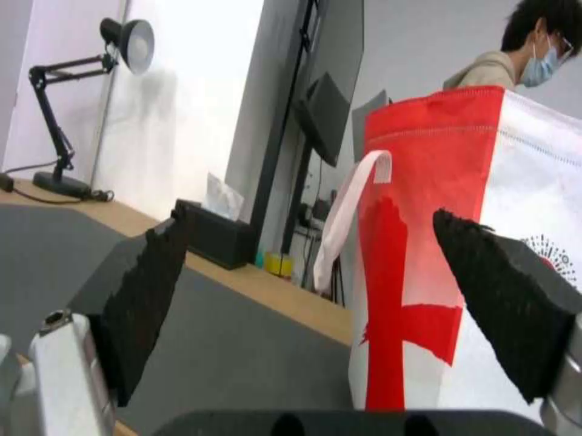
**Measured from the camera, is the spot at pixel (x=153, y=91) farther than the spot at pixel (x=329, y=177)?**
Nope.

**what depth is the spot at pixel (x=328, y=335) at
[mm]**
616 mm.

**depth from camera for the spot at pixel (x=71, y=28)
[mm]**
1122 mm.

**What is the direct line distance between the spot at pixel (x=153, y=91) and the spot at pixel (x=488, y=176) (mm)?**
1136 mm.

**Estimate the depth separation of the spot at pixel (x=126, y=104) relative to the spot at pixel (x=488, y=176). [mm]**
913 mm.

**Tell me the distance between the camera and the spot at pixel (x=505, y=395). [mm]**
196 mm.

